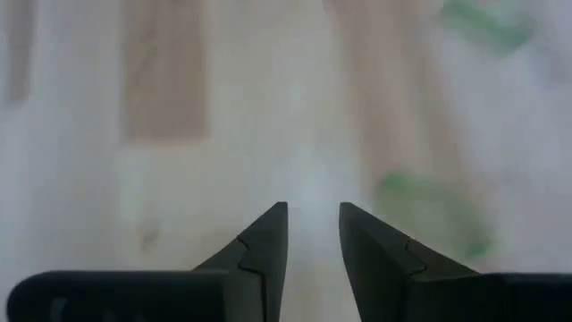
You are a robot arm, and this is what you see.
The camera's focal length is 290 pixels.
Question: Figure out whether the spot at pixel (x=521, y=262) or the spot at pixel (x=265, y=308) is nearer the camera.
Answer: spot at pixel (x=265, y=308)

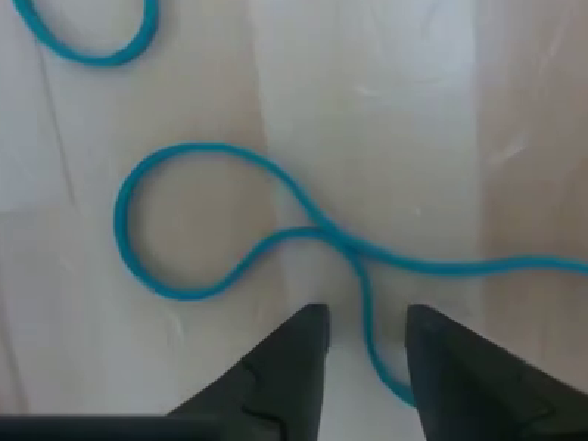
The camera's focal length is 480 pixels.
Question: Figure out whether the spot at pixel (x=254, y=381) or the spot at pixel (x=397, y=81) is nearer the camera.
Answer: spot at pixel (x=254, y=381)

